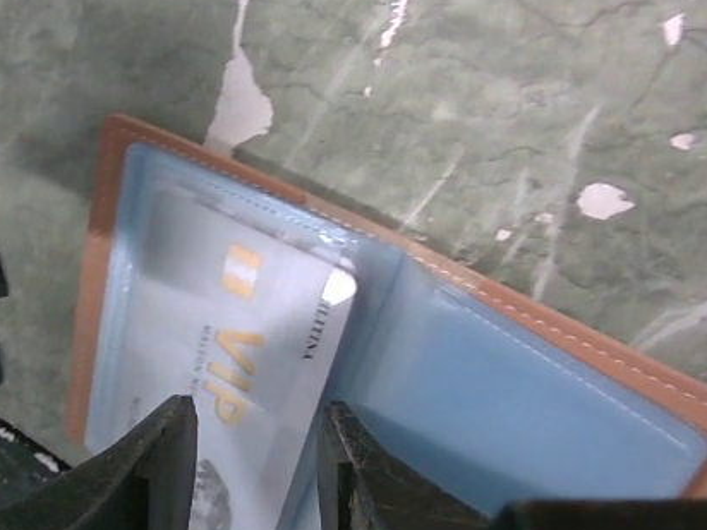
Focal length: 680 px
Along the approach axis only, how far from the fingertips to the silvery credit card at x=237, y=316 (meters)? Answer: 0.019
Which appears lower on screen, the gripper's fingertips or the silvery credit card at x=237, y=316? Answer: the gripper's fingertips
